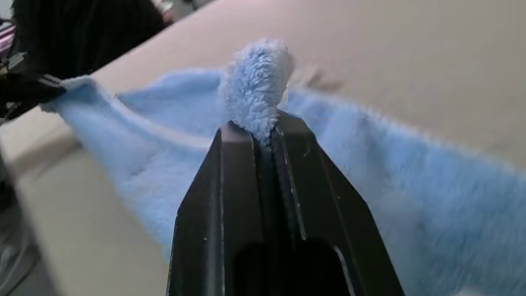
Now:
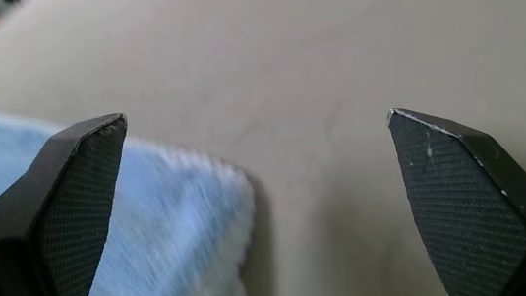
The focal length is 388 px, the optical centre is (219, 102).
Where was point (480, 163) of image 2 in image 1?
on the gripper
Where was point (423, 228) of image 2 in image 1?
on the gripper
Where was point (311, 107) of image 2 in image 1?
out of view
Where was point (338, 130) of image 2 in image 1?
out of view
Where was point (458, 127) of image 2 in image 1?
on the gripper
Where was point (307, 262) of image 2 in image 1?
out of view
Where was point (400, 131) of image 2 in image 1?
on the gripper
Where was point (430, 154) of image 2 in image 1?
on the gripper
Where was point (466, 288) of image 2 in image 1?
on the gripper
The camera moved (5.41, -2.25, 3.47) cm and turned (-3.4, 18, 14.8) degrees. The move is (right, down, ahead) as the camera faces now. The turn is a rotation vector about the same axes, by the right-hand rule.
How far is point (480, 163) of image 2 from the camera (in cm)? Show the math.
Match in image 1: it moves with the camera, so can't triangulate
Depth by eye: about 6.8 cm
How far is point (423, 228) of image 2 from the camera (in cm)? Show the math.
Match in image 1: it moves with the camera, so can't triangulate
Depth by eye: about 8.6 cm
